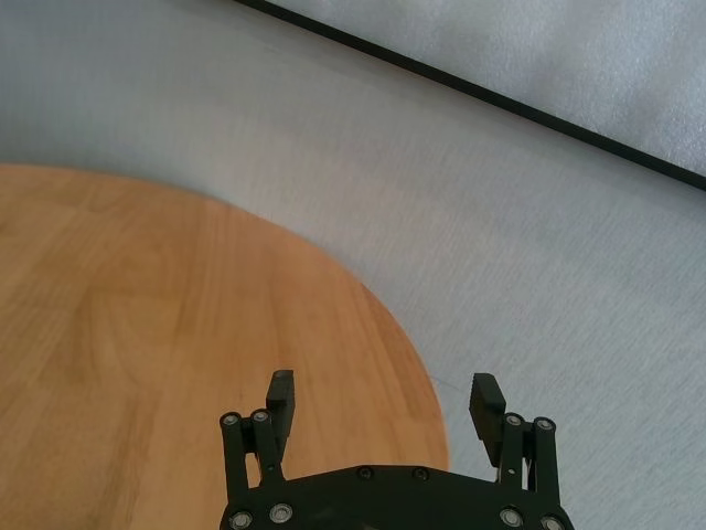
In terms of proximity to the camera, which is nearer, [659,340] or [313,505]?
[313,505]

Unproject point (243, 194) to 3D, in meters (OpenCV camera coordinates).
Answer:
(-0.148, -0.098, 0.589)

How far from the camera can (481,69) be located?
0.43m

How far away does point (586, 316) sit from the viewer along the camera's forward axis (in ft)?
1.71

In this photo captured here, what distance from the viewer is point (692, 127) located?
1.313 feet

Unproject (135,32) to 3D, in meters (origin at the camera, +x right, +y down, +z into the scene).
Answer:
(-0.273, -0.294, 0.539)

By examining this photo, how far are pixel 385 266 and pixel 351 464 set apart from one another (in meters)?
0.30

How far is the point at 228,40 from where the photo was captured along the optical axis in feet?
1.68

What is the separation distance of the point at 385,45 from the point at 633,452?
59.7 centimetres

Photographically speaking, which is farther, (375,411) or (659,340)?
(659,340)

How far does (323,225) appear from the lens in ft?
1.88

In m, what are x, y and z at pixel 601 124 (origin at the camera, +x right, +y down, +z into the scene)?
(0.242, -0.139, 0.419)

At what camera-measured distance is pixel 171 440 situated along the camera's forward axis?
27.6 cm

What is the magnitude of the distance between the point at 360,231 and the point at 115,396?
0.35 meters

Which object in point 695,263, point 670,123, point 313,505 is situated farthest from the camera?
point 695,263

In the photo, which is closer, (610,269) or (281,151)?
(610,269)

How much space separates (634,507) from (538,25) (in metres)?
0.64

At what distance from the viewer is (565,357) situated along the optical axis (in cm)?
54.9

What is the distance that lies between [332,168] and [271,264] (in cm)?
14.3

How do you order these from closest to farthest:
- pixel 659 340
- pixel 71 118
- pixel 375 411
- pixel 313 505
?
pixel 313 505
pixel 375 411
pixel 659 340
pixel 71 118

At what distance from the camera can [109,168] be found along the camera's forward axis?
0.63 metres

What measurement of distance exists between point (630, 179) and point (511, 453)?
1.414 feet

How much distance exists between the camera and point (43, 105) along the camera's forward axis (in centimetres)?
61.9
